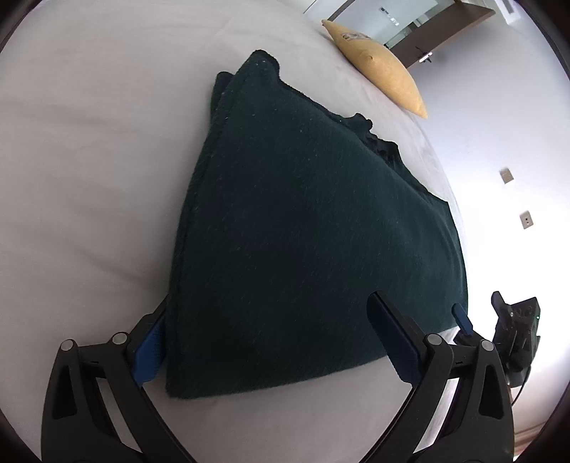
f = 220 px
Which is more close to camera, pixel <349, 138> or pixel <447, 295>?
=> pixel <349, 138>
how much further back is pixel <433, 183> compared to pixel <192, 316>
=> around 0.38 metres
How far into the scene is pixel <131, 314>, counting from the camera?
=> around 0.08 metres
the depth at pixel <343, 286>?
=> around 0.14 metres
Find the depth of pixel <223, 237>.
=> around 0.11 metres
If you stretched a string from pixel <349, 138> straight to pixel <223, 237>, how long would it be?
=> around 0.16 metres
